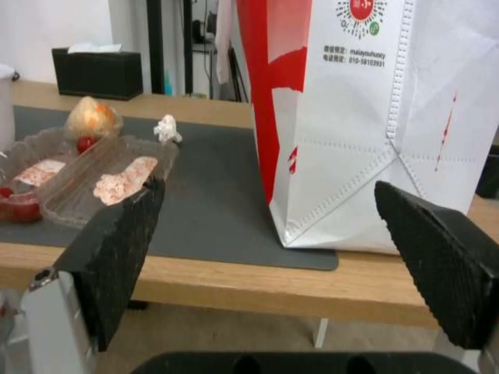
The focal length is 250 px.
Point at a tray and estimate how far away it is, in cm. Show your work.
Position in the image: (70, 201)
Edges: (42, 211), (159, 144)
Apparent size = √((159 - 42)² + (211 - 144)²) = 135 px
Physical size ≈ 19.1 cm
Depth = focal length · physical size / apparent size = 250 · 19.1 / 135 = 35.4 cm
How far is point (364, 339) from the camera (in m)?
1.11
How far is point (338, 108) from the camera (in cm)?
23.7
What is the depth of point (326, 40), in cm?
22.1
